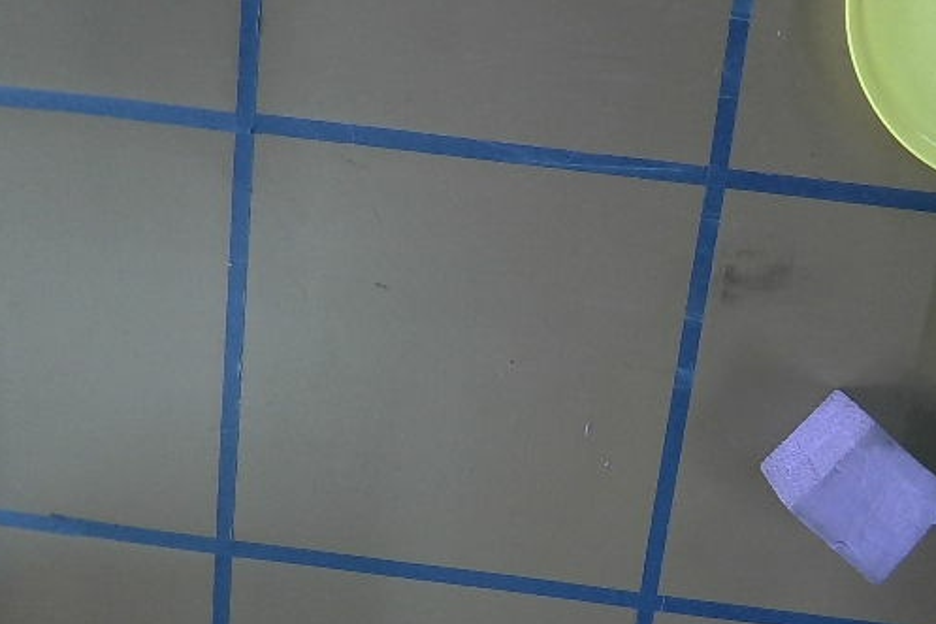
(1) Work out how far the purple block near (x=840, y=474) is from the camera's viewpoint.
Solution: About 41 centimeters.
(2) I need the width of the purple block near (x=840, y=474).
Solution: roughly 8 centimeters
